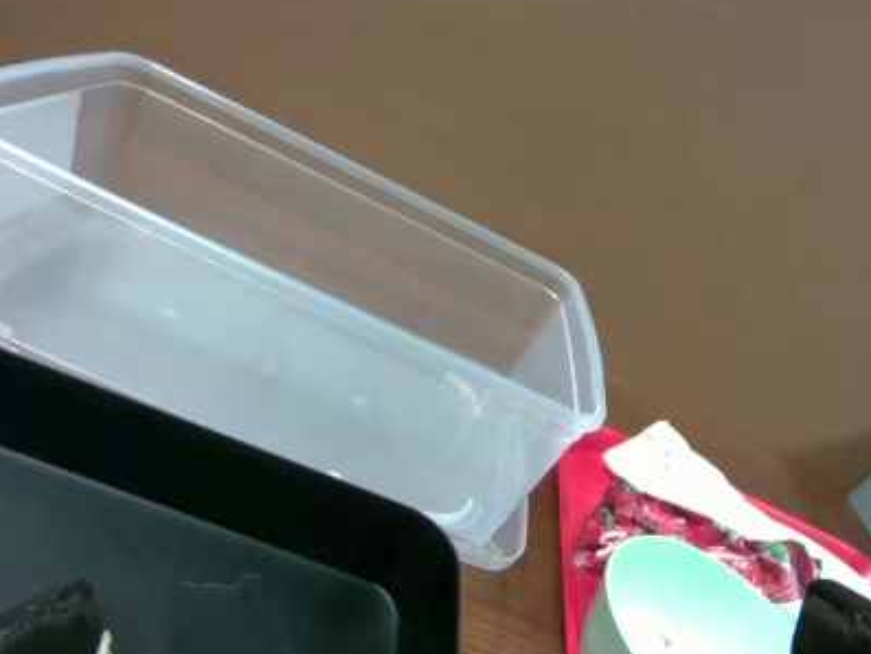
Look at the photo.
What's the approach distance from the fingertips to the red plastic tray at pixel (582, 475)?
32.4 cm
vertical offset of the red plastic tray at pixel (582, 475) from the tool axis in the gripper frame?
20.3 cm down
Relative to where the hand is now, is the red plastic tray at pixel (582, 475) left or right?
Right
